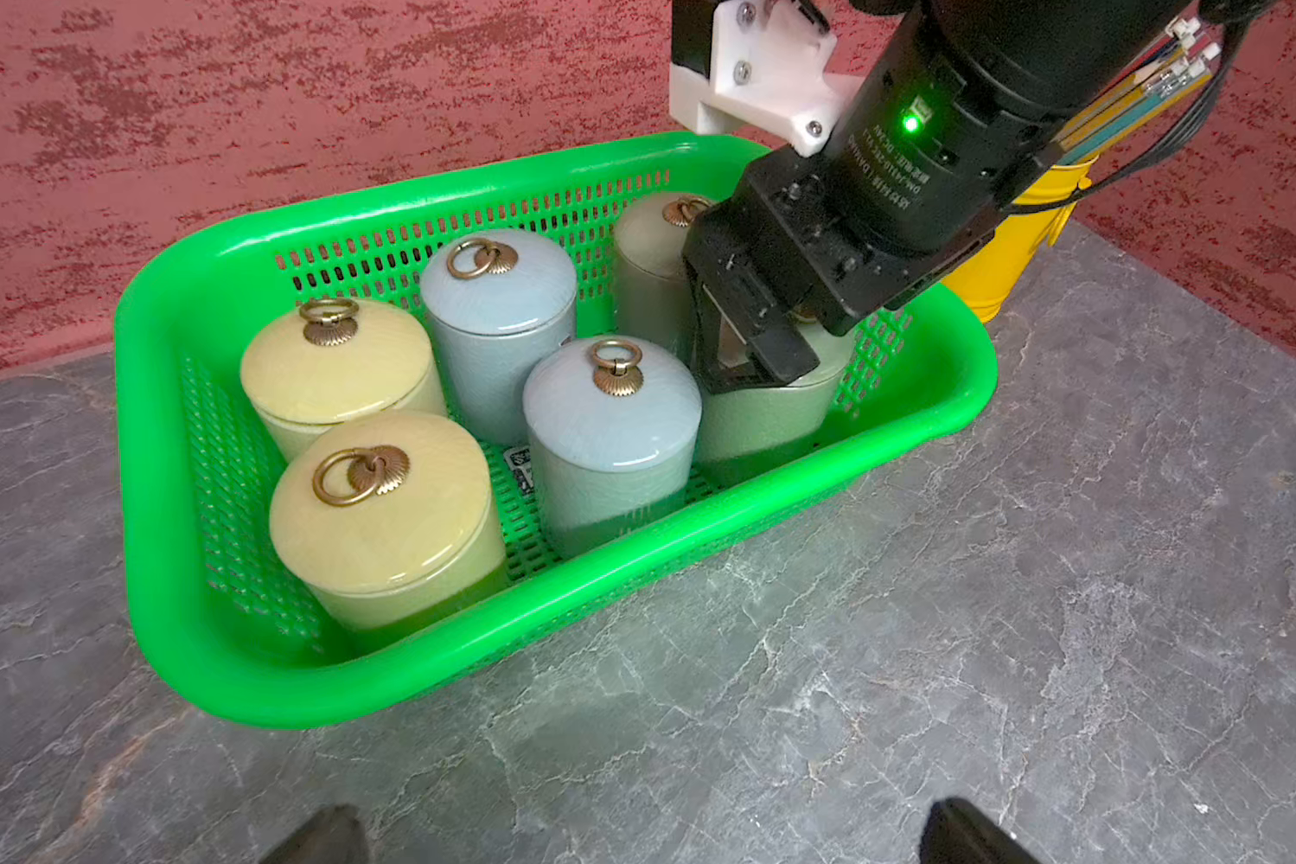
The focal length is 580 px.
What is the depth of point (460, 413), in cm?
34.3
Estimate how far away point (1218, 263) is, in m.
0.534
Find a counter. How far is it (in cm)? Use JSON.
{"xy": [896, 657], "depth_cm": 29.8}
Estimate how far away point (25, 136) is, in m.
0.321
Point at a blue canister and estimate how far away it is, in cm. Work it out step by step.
Location: (607, 437)
Edges: (531, 454), (698, 431)
Apparent span = sqrt((698 - 531)^2 + (454 - 431)^2) = 169 px
True span: about 7.2 cm
Distance from the camera = focal length * true span / apparent span = 580 * 7.2 / 169 = 24.7 cm
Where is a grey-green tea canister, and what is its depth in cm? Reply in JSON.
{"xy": [771, 415], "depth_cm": 29.1}
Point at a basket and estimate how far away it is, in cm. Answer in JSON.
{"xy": [447, 670], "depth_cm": 18.1}
